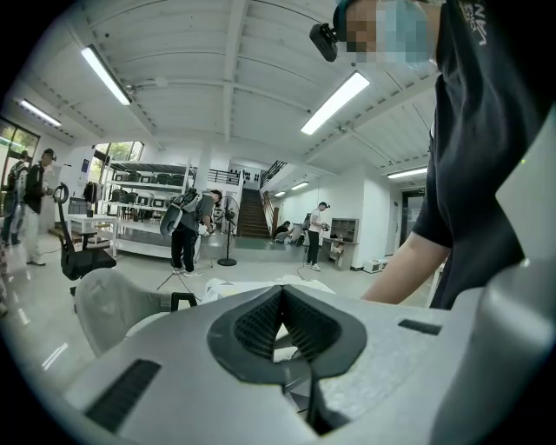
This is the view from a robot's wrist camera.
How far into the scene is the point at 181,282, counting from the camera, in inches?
60.2 in.
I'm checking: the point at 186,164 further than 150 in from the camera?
No.
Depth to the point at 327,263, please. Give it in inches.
137.8 in.
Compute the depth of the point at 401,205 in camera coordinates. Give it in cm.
385.6 cm.
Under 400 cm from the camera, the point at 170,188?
Yes.
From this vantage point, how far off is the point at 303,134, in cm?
247.8 cm.
